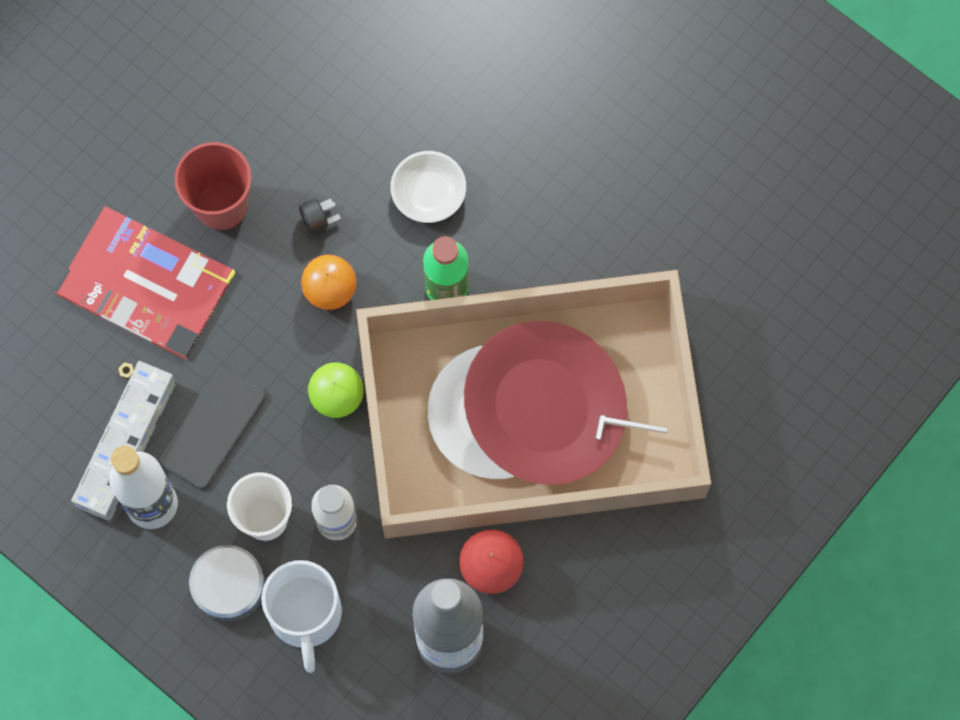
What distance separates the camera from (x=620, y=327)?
116.17 inches

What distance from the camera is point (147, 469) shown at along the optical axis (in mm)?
2731

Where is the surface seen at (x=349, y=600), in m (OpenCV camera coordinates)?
(-0.152, 0.280, 2.865)

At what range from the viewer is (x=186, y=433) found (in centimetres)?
291.1

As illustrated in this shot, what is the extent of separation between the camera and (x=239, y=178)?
296.8cm

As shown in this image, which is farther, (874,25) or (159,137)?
(874,25)

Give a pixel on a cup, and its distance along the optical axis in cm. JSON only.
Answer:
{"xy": [260, 505], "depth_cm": 289.2}

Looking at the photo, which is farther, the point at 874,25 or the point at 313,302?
the point at 874,25

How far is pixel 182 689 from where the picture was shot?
2.838 meters

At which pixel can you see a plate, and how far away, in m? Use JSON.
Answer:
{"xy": [544, 402], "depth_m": 2.899}

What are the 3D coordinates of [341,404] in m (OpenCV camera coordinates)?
(-0.162, 0.052, 2.877)

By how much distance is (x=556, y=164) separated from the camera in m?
3.010

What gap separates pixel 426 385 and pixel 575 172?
32.5cm

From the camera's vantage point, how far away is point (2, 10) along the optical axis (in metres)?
3.067

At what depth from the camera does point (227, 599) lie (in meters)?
2.831

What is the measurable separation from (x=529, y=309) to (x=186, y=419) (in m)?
0.428

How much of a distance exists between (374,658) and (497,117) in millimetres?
685

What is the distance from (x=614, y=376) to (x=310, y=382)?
35.9cm
